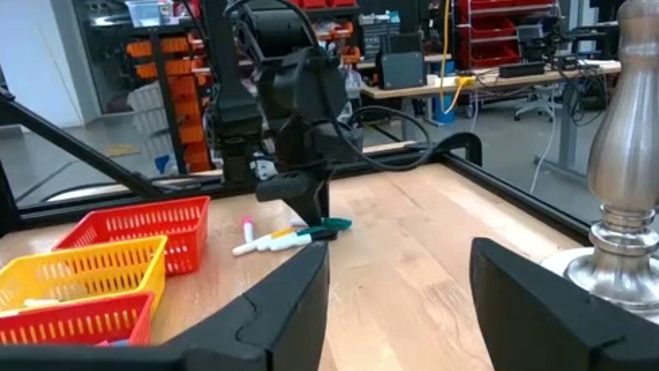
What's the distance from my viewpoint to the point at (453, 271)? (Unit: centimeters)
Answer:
43.3 cm.
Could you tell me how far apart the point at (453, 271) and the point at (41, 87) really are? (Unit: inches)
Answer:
My estimate is 227.4 in.
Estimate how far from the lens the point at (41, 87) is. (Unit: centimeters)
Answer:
Close to 500.3 cm.
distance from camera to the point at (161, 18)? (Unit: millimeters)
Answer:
Around 2600 mm.
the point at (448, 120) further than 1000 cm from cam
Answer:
no
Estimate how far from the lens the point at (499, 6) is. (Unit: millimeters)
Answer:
Roughly 4179 mm.
